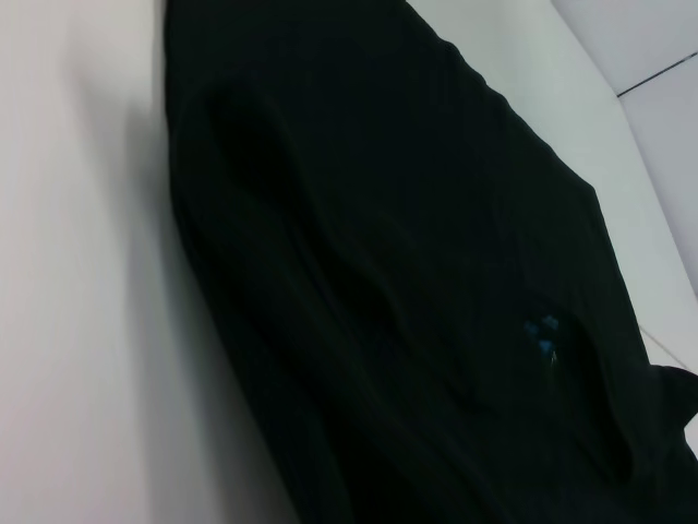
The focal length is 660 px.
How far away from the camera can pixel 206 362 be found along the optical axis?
19.8 cm

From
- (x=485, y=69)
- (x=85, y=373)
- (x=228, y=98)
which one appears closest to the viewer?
(x=85, y=373)

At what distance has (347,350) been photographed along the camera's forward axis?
0.759 feet

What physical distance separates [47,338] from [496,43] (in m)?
0.568

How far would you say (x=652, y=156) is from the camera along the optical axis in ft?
3.470

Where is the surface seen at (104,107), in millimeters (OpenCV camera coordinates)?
(-74, -49, 208)

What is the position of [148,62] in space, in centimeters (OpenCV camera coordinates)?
(-6.7, -7.1, 23.4)

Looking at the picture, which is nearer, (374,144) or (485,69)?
(374,144)

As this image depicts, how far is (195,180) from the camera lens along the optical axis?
0.714 feet

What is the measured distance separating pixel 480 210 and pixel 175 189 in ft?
0.819

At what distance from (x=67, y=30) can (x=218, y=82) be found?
0.056 metres

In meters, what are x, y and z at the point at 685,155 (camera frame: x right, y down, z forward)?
(0.525, -0.169, 1.024)

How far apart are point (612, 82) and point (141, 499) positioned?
112.1 centimetres

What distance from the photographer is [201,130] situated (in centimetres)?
23.1

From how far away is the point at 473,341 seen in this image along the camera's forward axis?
1.095 feet

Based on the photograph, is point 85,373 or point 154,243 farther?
point 154,243

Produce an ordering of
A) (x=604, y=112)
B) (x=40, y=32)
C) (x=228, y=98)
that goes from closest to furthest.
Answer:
(x=40, y=32), (x=228, y=98), (x=604, y=112)

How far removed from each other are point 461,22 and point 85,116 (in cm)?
44.1

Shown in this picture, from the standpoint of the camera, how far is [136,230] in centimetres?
19.8

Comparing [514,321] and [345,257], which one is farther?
[514,321]

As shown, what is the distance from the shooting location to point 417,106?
0.407 metres

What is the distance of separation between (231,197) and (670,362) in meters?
0.579

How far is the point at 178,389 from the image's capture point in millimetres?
186
